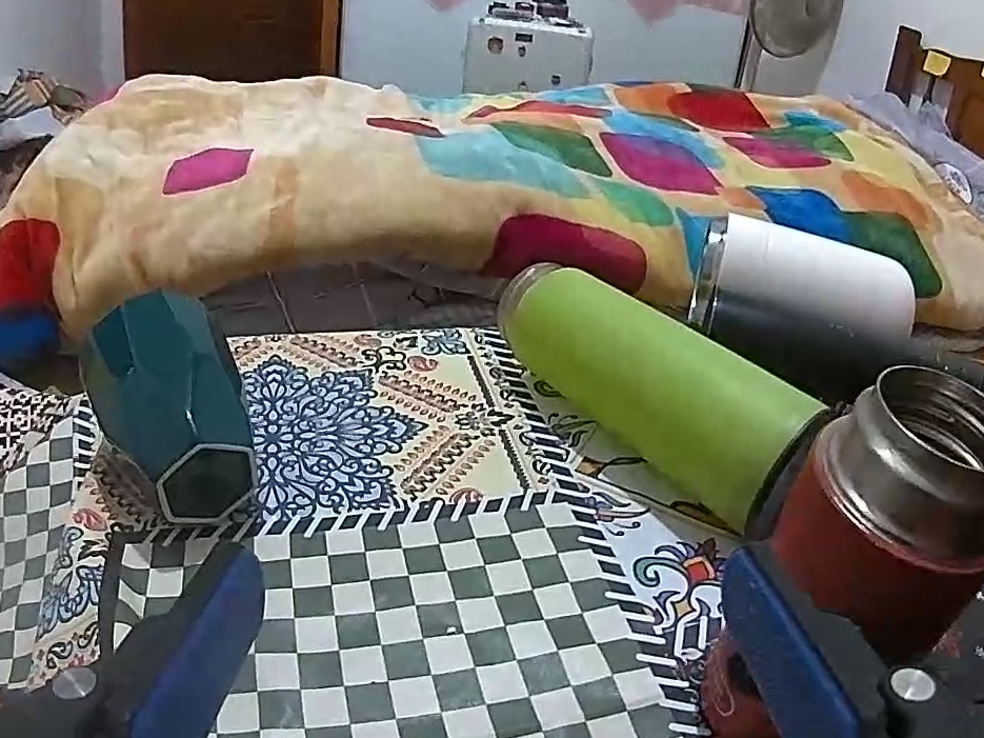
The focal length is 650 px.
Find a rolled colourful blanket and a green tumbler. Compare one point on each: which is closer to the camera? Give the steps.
Rolled colourful blanket: pixel (389, 193), depth ≈ 55.1 cm
Green tumbler: pixel (653, 398), depth ≈ 26.9 cm
Compare the depths: 26.9 < 55.1
Answer: green tumbler
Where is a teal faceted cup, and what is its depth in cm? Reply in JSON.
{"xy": [174, 419], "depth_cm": 22.0}
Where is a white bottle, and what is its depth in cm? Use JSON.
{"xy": [805, 277], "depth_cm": 34.1}
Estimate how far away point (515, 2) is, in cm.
174.4
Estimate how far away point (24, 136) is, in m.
1.296
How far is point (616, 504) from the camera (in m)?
0.276
